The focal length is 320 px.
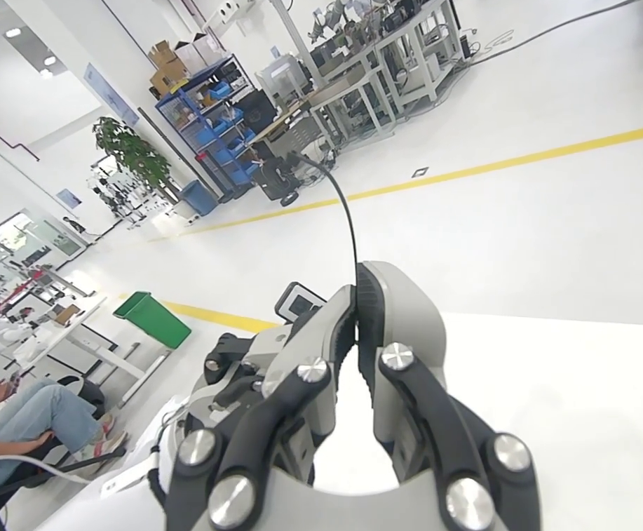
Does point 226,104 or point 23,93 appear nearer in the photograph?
point 226,104

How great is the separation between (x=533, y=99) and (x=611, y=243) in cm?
176.3

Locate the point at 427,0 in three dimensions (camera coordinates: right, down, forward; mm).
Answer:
(1244, -3028, 3656)

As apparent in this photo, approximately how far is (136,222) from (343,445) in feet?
26.990

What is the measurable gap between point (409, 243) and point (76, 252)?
7.199 meters

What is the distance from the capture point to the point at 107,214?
7161 millimetres

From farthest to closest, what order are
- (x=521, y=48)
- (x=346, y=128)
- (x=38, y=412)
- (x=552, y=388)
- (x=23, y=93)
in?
1. (x=23, y=93)
2. (x=346, y=128)
3. (x=521, y=48)
4. (x=38, y=412)
5. (x=552, y=388)

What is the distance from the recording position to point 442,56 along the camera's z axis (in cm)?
382.5

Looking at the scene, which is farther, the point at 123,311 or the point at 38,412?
the point at 123,311

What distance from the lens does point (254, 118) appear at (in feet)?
16.511

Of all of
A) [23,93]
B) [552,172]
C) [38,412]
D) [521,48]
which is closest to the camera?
[552,172]

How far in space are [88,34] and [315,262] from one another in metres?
4.974

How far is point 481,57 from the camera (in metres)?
3.793

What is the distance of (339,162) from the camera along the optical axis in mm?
3893

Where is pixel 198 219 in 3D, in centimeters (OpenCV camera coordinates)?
(-220.9, -80.7, 604.9)

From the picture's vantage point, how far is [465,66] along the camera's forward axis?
3916 millimetres

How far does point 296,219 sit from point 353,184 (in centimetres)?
68.8

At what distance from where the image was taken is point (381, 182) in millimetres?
2828

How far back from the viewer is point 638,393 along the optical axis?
30.4 cm

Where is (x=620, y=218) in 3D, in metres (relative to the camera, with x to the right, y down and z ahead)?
(1.273, -0.198, 1.211)

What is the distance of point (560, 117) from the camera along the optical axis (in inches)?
78.22

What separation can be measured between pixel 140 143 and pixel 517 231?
237.86 inches

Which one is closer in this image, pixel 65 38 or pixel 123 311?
pixel 123 311
